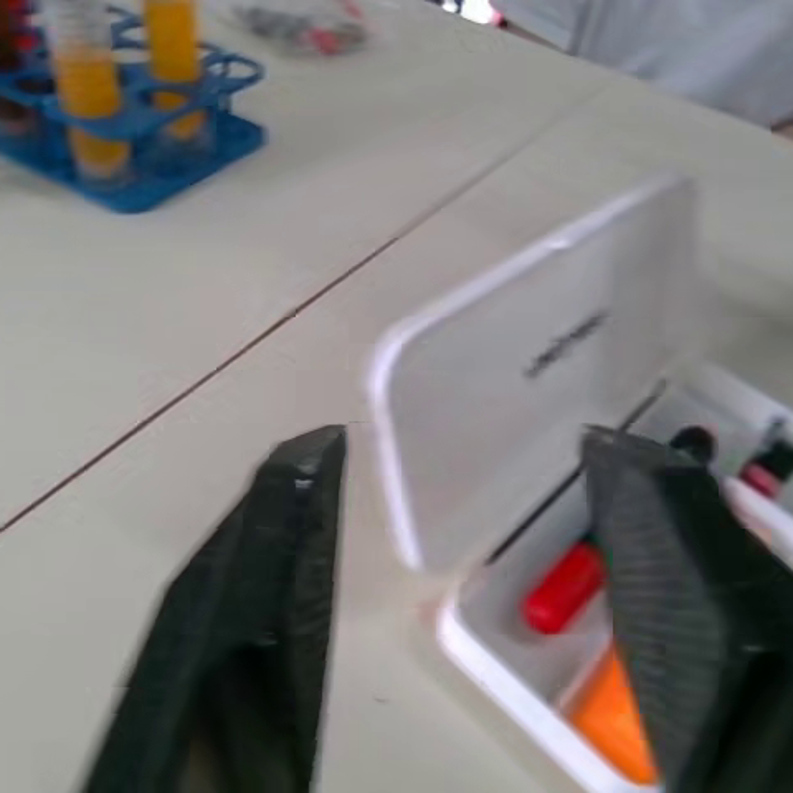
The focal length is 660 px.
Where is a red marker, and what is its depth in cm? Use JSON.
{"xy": [575, 579], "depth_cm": 22.3}
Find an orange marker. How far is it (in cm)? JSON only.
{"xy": [605, 717], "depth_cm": 19.4}
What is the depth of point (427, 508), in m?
0.205
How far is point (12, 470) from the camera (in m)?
0.238
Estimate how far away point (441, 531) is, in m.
0.215
